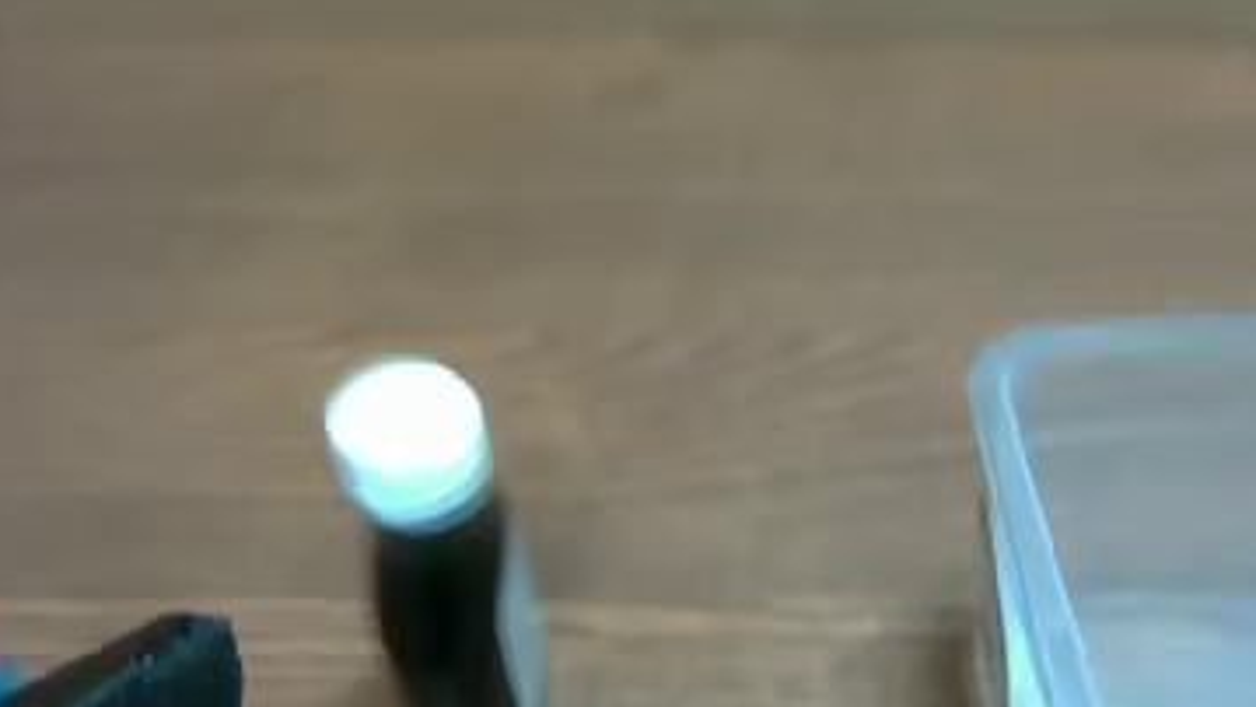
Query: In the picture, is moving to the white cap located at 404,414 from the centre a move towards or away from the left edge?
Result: towards
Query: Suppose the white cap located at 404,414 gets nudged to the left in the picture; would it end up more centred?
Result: no
